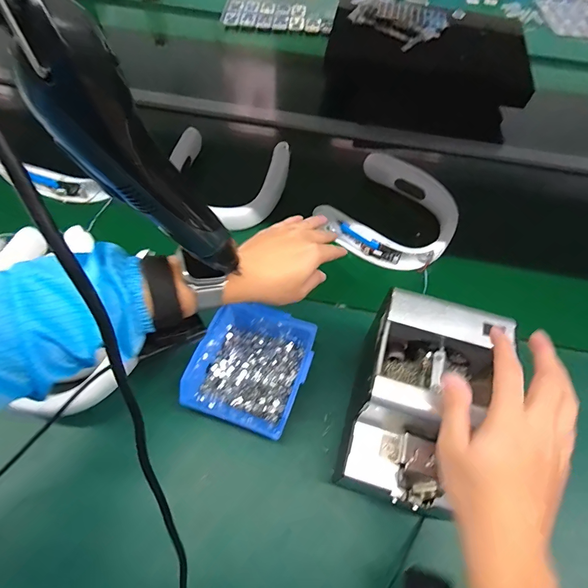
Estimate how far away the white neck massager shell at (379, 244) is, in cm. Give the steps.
Endpoints: (363, 162), (447, 247)
True size: about 19.9 cm
Size in pixels = sqrt((447 - 363)^2 + (247 - 162)^2) = 120 px
Focal length: about 370 px
Distance from the camera = focal length * true size / size in pixels = 370 * 19.9 / 120 = 61.4 cm
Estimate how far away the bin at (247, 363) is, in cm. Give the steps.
Endpoints: (272, 307), (228, 423)
True size: about 15.0 cm
Size in pixels = sqrt((272 - 228)^2 + (423 - 307)^2) = 124 px
Distance from the camera = focal length * true size / size in pixels = 370 * 15.0 / 124 = 44.8 cm
